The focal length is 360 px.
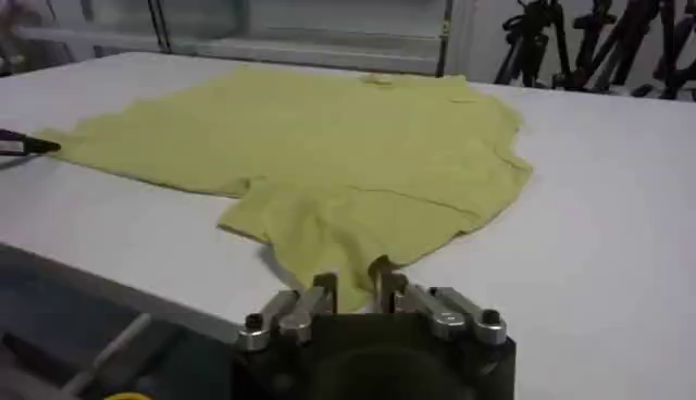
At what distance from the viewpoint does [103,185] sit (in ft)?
1.14

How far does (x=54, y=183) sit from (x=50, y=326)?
1.06 m

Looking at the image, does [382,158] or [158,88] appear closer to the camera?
[382,158]

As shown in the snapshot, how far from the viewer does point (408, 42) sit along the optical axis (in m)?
1.29

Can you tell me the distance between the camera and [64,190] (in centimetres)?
33.6

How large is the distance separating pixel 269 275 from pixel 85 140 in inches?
13.58

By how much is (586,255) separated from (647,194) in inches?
5.44

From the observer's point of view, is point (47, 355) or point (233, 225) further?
point (47, 355)

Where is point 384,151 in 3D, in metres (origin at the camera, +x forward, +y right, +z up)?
(0.399, 0.036, 0.061)

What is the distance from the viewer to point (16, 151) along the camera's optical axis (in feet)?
1.24

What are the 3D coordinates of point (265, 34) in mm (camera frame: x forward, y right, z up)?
(1466, -354, 706)

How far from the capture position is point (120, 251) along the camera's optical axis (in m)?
0.26

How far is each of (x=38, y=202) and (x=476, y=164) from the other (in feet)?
1.36

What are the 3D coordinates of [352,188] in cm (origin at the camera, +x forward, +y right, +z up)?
(33.0, 0.1, 1.7)

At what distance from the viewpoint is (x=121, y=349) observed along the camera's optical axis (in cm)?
102.0

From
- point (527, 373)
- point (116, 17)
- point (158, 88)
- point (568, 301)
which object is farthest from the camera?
point (116, 17)

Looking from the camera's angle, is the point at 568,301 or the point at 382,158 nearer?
the point at 568,301

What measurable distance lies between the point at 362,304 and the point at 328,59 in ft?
3.58

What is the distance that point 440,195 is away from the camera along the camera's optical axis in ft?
1.05

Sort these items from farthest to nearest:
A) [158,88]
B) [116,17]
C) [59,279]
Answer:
[116,17], [158,88], [59,279]

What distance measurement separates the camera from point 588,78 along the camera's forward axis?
3.531 ft

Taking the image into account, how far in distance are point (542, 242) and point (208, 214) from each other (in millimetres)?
268

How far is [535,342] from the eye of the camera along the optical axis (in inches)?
7.78
